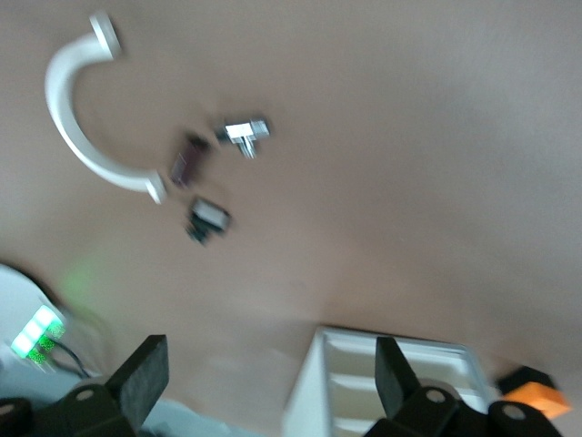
Find the depth of the cabinet near (364, 381). No need to be exact.
Answer:
approx. 56 centimeters
Is point (500, 165) or point (166, 251) the nearer one?
Answer:
point (500, 165)
the depth at point (471, 176)? No need to be exact.
Answer:
approx. 43 centimeters
Please report the distance between the lens and point (98, 297). No need to be exact.
Answer:
approx. 60 centimeters
Which has the larger distance to the camera, point (399, 165) or point (428, 35)?
Answer:
point (399, 165)
what depth is point (406, 28) at
No need to be exact.
Answer:
approx. 34 centimeters
distance from point (406, 28) to the cabinet near (364, 381)? No need to be exact.
Answer:
approx. 49 centimeters
